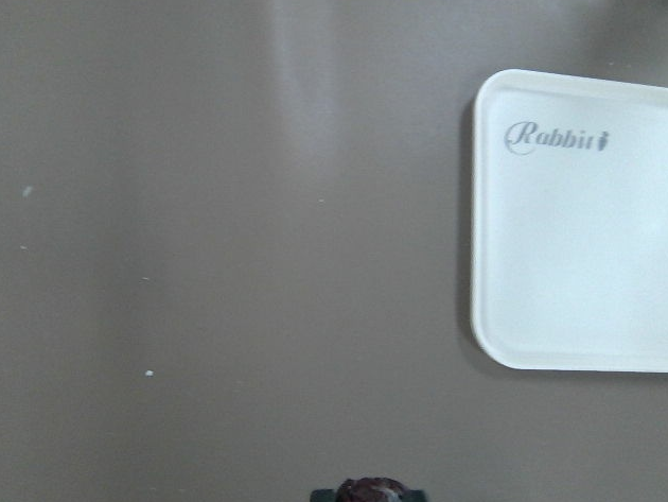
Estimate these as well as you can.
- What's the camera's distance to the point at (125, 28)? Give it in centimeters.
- It's roughly 34.5 cm from the lens.
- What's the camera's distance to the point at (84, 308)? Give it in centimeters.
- It's roughly 30.7 cm from the lens.
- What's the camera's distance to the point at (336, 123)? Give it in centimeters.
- It's roughly 35.7 cm from the lens.
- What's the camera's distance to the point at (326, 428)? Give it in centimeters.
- It's roughly 31.8 cm from the lens.
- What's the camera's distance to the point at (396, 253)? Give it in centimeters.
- It's roughly 34.6 cm from the lens.
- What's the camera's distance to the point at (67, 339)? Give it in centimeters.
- It's roughly 30.3 cm from the lens.
